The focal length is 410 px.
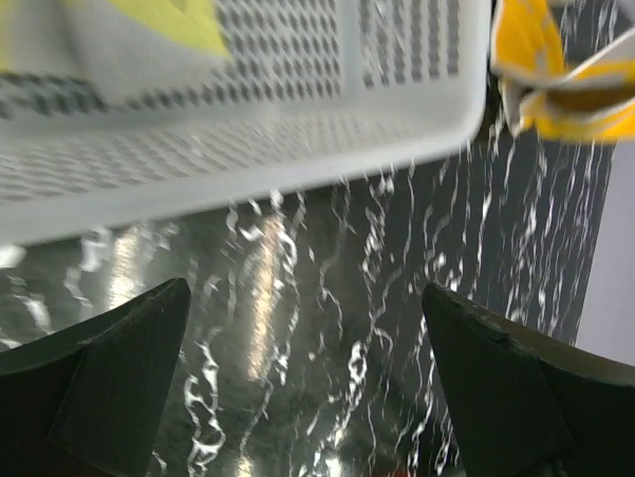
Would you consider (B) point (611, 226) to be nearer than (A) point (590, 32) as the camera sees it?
No

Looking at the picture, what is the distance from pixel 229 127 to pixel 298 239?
0.353 feet

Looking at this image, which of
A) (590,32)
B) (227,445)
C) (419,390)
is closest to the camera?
(227,445)

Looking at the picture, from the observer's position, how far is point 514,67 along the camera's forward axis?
456mm

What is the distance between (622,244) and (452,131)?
674 millimetres

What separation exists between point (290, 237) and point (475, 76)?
0.180 meters

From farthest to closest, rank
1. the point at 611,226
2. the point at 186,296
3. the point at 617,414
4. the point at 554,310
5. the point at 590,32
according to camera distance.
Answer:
the point at 611,226
the point at 554,310
the point at 590,32
the point at 186,296
the point at 617,414

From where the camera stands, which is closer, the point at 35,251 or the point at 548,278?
the point at 35,251

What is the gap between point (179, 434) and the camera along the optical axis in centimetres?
30.7

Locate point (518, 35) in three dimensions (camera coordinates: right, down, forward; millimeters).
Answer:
(220, -223, 451)

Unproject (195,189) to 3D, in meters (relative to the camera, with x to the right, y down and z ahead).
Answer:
(-0.053, -0.021, 0.178)

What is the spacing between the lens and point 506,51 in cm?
45.1

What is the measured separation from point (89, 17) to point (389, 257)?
0.315 m

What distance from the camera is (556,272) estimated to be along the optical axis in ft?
2.173

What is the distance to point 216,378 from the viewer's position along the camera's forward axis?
318 mm

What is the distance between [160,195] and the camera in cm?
17.1

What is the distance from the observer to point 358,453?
1.444ft

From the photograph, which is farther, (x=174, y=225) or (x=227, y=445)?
(x=227, y=445)

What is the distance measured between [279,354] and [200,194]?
21.0 cm

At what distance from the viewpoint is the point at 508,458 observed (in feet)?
0.285

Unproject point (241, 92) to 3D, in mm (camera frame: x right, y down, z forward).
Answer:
(-54, -104, 291)

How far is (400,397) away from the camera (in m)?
0.468

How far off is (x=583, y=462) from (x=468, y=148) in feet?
1.444
